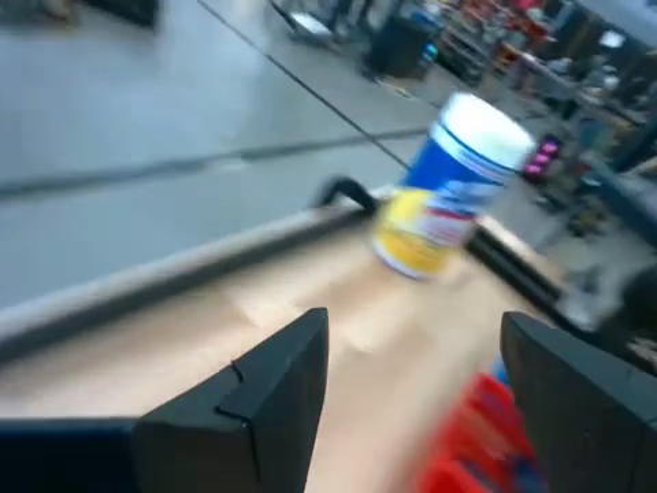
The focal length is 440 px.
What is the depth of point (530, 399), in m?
0.090
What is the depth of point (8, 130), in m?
1.637
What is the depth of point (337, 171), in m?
2.574
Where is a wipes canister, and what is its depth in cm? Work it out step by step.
Position in the image: (448, 185)
Edge pixels: (394, 268), (499, 111)
Span in the image = √((499 - 394)² + (268 - 111)²) = 189 px
Real span ≈ 22.0 cm
Distance from the camera = focal length · real span / span in the image = 440 · 22.0 / 189 = 51.2 cm
